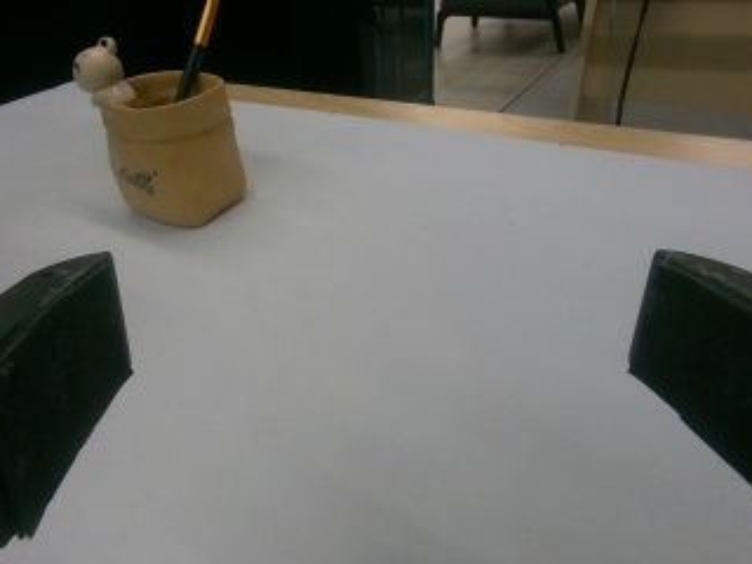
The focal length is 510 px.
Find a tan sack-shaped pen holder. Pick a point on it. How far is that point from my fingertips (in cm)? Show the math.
Where the fingertips would meet: pixel (382, 311), depth ≈ 11.2 cm
Tan sack-shaped pen holder: pixel (172, 137), depth ≈ 28.6 cm
Ahead = object depth − fingertip depth = 28.6 − 11.2 = 17.4 cm
Right of the fingertips ≈ -10.4 cm
Down from the fingertips ≈ -8.7 cm
Straight-line distance = √(ahead² + right² + down²) = √(17.4² + (-10.4)² + (-8.7)²) = 22.1 cm
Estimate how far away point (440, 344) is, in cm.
22.0
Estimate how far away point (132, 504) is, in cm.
17.4
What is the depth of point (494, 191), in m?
0.323
